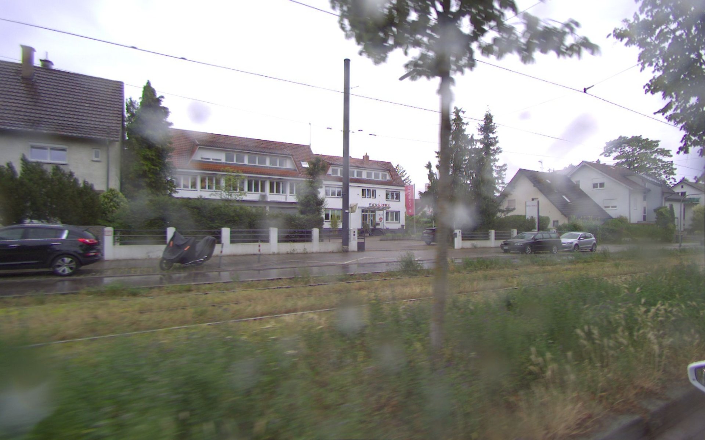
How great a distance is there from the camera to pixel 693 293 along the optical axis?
16.6ft

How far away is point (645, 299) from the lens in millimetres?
4670

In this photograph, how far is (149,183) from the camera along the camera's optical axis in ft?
85.3

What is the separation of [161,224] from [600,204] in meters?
56.8

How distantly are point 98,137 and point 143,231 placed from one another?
678 cm

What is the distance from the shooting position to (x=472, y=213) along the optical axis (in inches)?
1126

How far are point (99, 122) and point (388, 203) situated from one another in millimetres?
39203

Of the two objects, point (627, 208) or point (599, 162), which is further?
point (599, 162)

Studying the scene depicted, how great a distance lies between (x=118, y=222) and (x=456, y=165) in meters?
22.8

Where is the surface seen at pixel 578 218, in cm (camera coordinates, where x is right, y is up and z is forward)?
(2718, 51, 4405)

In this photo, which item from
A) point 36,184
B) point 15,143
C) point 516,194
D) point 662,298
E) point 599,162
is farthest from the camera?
point 599,162

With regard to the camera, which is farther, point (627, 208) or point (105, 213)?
point (627, 208)

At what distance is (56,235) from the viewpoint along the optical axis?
11885mm

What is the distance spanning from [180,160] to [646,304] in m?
43.2

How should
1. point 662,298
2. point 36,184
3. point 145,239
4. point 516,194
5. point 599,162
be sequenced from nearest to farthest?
point 662,298
point 36,184
point 145,239
point 516,194
point 599,162

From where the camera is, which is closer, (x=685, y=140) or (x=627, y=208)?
(x=685, y=140)

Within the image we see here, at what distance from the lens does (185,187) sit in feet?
134

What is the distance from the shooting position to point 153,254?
16.9m

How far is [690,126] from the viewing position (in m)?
6.97

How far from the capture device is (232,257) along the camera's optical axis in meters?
18.7

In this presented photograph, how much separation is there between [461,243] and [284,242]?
1384 centimetres

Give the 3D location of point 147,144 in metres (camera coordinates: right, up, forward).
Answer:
(-14.93, 5.41, 25.96)

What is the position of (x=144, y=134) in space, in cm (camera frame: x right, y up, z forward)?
(-1471, 592, 2526)
